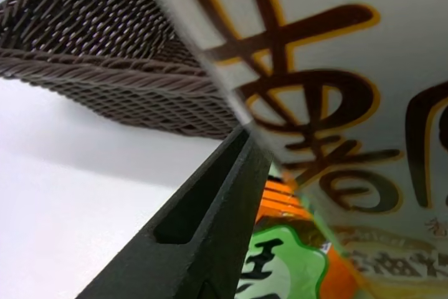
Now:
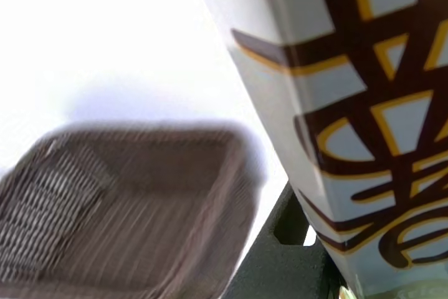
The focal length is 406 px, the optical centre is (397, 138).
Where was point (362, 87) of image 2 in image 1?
moved
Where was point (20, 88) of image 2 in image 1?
out of view
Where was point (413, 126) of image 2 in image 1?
moved
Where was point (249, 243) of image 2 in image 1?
hidden
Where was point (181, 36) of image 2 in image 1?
out of view
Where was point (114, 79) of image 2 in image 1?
out of view
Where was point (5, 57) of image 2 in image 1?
out of view
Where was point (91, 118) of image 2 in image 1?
out of view
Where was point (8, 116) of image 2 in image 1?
out of view
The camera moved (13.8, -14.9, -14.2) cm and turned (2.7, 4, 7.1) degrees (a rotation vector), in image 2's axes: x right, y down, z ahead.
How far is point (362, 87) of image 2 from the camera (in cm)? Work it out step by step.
Match in image 1: it moved, so can't triangulate
Depth by eye ≈ 4.1 cm
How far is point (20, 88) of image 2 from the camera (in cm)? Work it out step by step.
Match in image 1: out of view, so can't triangulate
Depth by eye ≈ 46.8 cm
